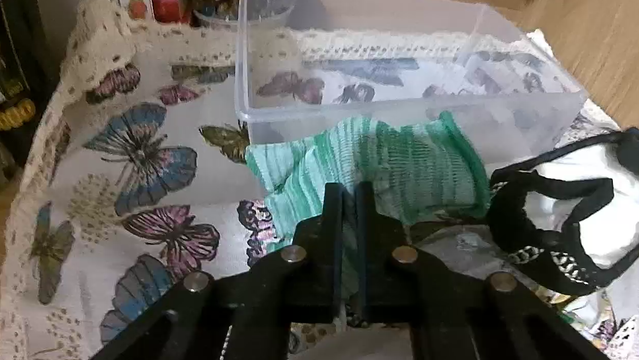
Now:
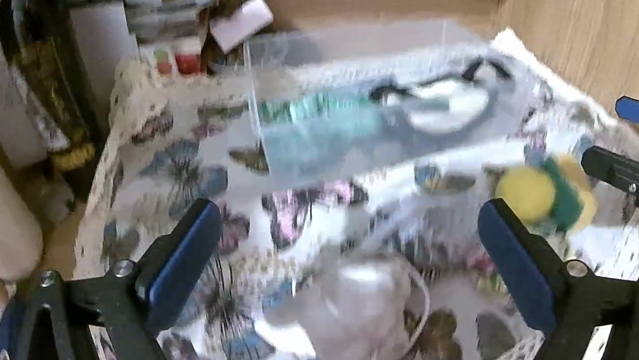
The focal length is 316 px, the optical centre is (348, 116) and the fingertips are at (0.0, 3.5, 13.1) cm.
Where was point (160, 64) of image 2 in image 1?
[133, 4]
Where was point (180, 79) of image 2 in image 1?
[155, 26]
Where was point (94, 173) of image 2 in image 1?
[32, 138]
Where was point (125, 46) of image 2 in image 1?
out of view
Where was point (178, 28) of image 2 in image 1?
out of view
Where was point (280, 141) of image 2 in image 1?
[270, 128]
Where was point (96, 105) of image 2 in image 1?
[44, 50]
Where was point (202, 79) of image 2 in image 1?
[183, 29]
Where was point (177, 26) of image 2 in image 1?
out of view
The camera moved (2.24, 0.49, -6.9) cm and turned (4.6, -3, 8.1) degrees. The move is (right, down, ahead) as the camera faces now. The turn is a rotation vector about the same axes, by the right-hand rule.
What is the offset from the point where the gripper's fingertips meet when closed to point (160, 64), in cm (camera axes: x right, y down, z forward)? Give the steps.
In image 1: (133, 4)
Lens distortion: too large to triangulate
Depth ≈ 28.1 cm
Right of the camera ≈ -19.3 cm
Down from the camera ≈ -5.4 cm
Offset = (right, down, depth) − fingertips = (-19.3, -5.4, 28.1) − (0.0, 3.5, 13.1) = (-19.3, -8.9, 15.0) cm
Between the fingers? no
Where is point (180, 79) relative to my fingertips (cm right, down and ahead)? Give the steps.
In image 1: (155, 26)
Lens distortion: too large to triangulate
Depth ≈ 30.0 cm
Right of the camera ≈ -17.8 cm
Down from the camera ≈ -3.9 cm
Offset = (right, down, depth) − fingertips = (-17.8, -3.9, 30.0) − (0.0, 3.5, 13.1) = (-17.8, -7.4, 16.9) cm
Between the fingers? no
